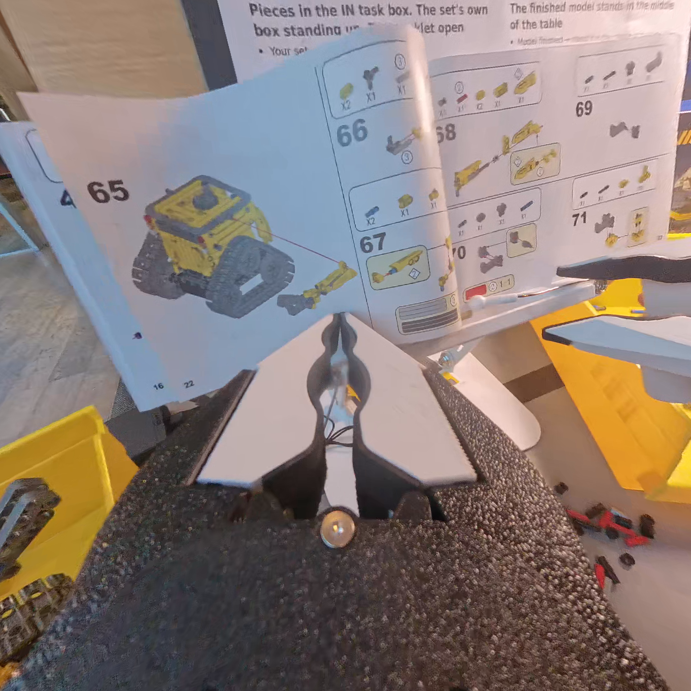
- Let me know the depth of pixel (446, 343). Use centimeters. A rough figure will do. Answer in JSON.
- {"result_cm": 16}
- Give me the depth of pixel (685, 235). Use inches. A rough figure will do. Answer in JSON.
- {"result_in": 14}
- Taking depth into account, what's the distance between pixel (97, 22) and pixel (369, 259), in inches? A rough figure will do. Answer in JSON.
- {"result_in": 5}
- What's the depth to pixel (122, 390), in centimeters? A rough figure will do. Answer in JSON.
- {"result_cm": 131}
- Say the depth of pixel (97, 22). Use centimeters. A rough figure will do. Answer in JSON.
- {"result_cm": 11}
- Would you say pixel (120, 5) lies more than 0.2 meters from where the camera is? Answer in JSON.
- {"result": false}
